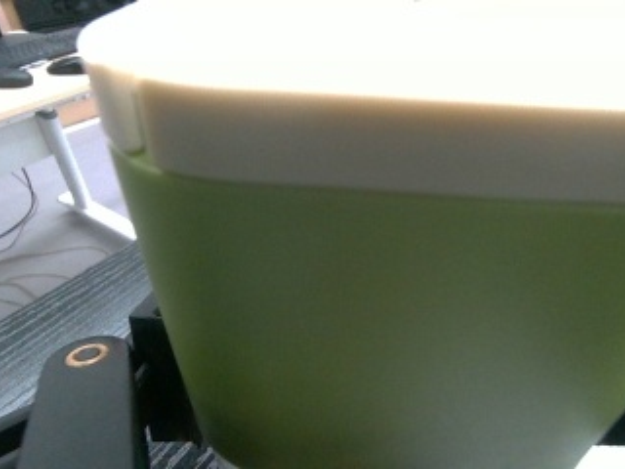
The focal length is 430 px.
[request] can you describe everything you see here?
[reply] a green container with a pale, overexposed lid fills most of the view. at the lower left there's a dark gripper part with a copper-coloured ring on it, over a grey striped surface. behind that is a desk with a white leg, a keyboard and some cables on the floor.
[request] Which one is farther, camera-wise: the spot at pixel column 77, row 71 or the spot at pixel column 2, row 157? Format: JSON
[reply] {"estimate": "spot at pixel column 2, row 157"}
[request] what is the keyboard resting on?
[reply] the keyboard is on the desk in the background.
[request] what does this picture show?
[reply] a close-up of a green tub with a whitish lid in what looks like an office, with part of a black gripper beside it.
